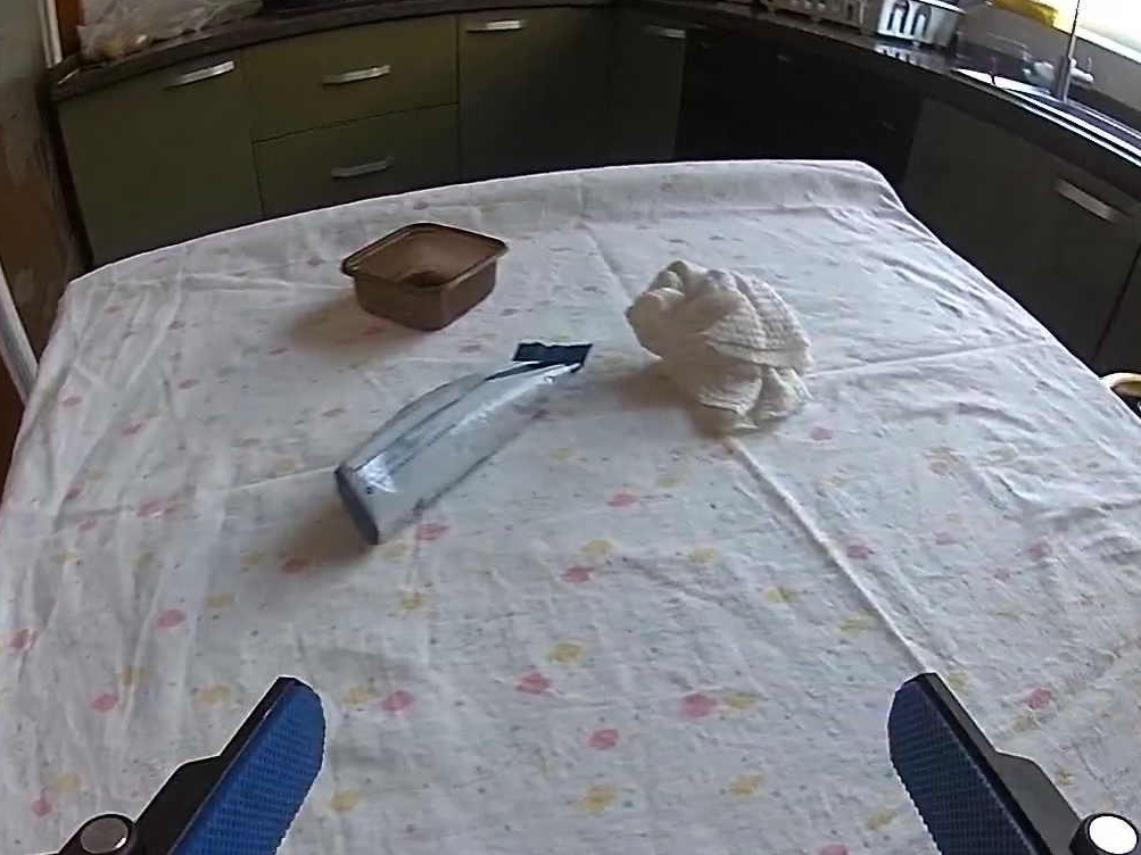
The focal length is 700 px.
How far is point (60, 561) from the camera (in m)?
0.215
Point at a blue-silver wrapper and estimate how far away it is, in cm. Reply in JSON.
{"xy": [457, 436], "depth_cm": 24.9}
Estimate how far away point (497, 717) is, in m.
0.192
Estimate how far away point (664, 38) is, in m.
1.267
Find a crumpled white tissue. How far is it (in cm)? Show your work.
Pixel: (730, 345)
Opposite edges: (661, 269), (793, 413)
Size in pixels = sqrt((793 - 661)^2 + (413 - 269)^2) = 195 px
Physical size ≈ 8.7 cm
Depth = focal length * physical size / size in pixels = 700 * 8.7 / 195 = 31.2 cm
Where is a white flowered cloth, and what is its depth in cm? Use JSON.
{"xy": [605, 657], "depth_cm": 20.9}
